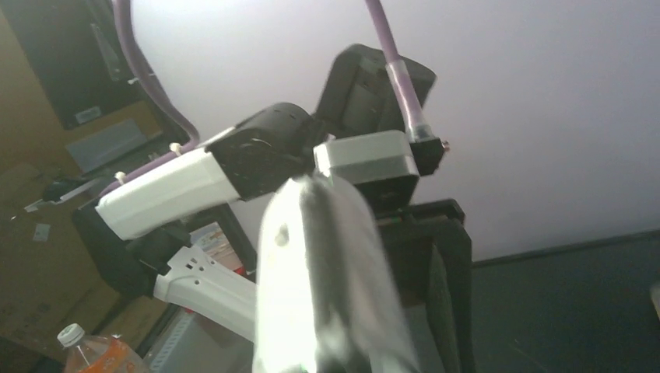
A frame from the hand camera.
range to the point at (54, 221): 2392 millimetres
3D dist the point at (300, 112) to the point at (36, 322): 2806 millimetres
3D dist the point at (102, 224) to the point at (588, 179): 727 millimetres
the point at (443, 295) depth value: 170 millimetres
the point at (421, 74) depth from viewpoint: 223 millimetres
lens-to-point at (588, 179) distance: 579 millimetres
